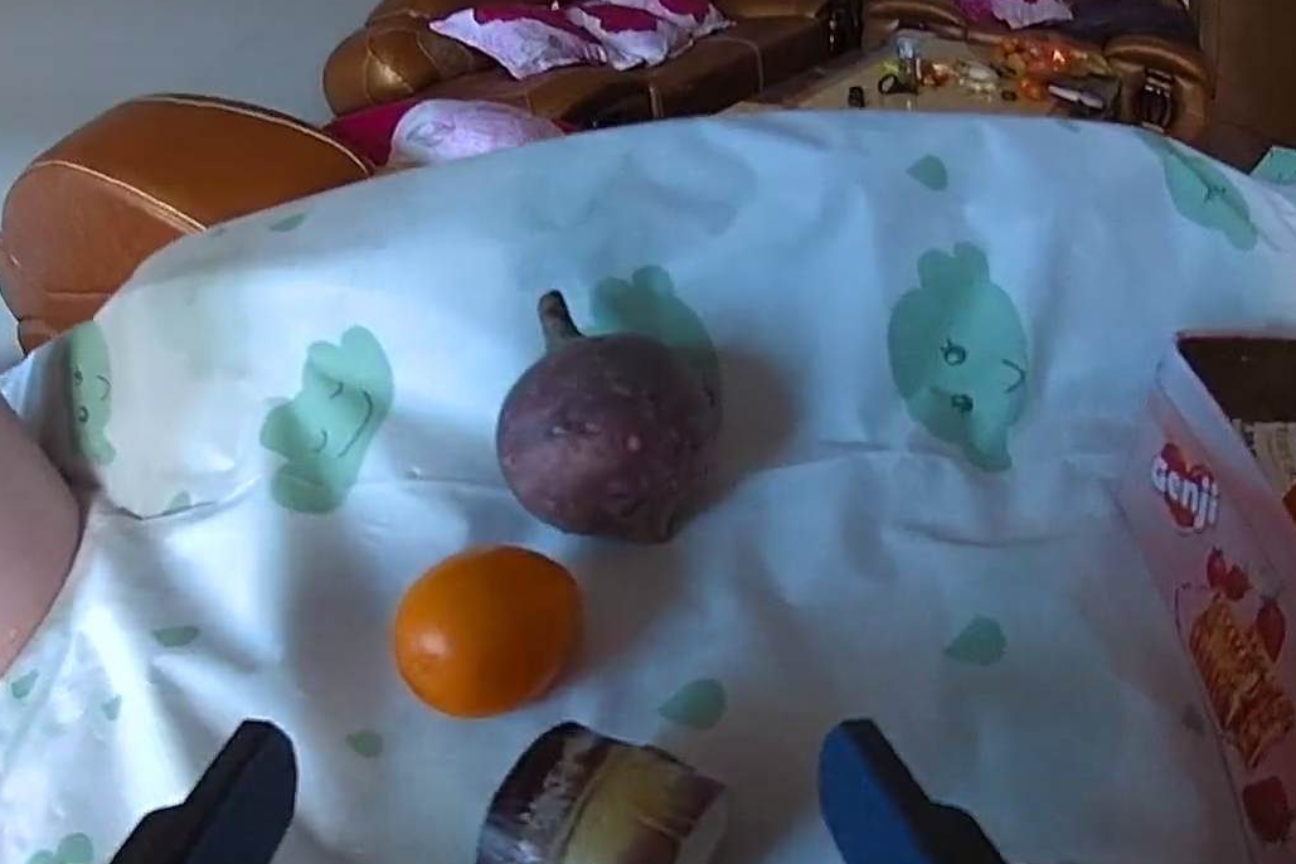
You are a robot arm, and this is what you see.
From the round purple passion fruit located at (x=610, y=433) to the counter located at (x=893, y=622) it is seventy-four millimetres.
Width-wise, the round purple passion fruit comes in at forty-nine millimetres.
